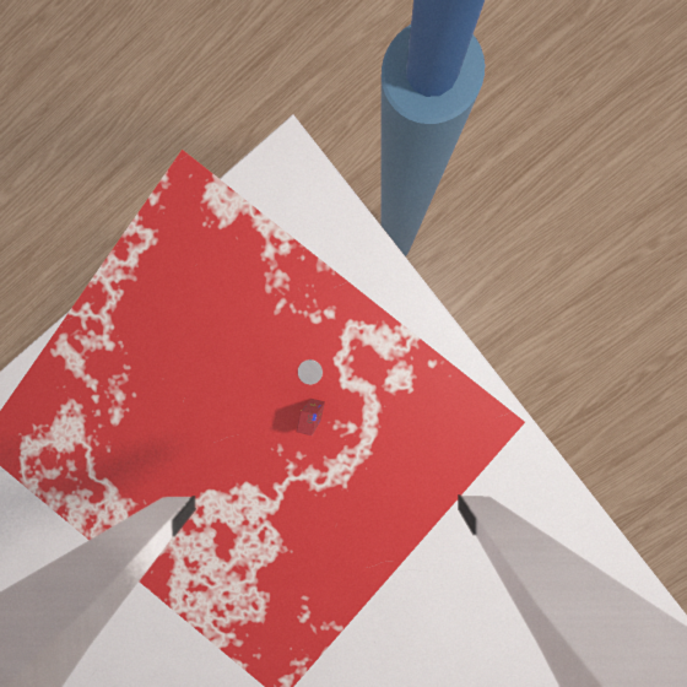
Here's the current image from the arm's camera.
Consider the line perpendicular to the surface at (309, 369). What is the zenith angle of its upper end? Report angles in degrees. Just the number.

0

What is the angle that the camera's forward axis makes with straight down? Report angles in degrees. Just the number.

6

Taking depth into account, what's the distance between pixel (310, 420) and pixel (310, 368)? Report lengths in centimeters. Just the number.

7

